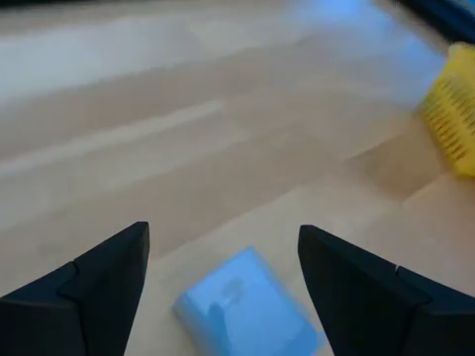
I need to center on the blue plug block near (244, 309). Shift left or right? Right.
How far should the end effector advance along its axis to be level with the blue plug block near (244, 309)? 1.9 centimeters.
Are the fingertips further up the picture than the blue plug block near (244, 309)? Yes.
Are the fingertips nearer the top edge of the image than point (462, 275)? Yes.
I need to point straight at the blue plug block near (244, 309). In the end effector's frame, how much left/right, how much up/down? Right by 1.3 centimeters and down by 4.8 centimeters.
